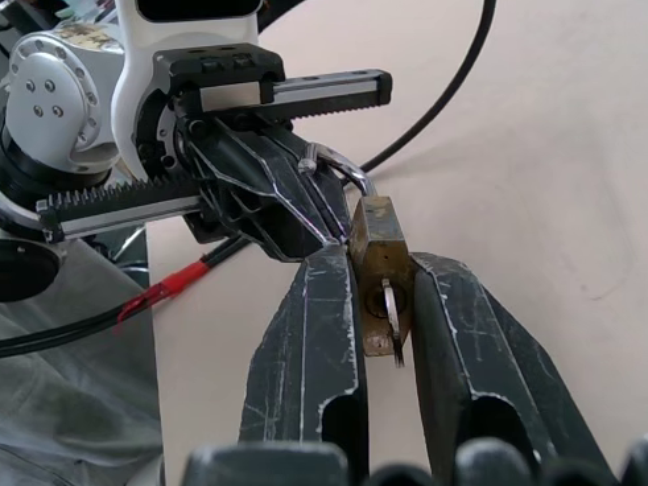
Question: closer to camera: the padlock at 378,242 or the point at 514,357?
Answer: point at 514,357

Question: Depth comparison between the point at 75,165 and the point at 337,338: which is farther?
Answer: point at 75,165

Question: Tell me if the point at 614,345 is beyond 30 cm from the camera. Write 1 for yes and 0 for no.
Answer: 0

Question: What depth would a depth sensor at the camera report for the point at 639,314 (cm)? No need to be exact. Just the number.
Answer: 18

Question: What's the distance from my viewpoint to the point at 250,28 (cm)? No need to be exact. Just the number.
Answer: 18

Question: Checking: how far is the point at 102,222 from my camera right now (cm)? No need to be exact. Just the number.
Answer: 17

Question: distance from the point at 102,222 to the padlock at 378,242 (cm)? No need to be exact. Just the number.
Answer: 11

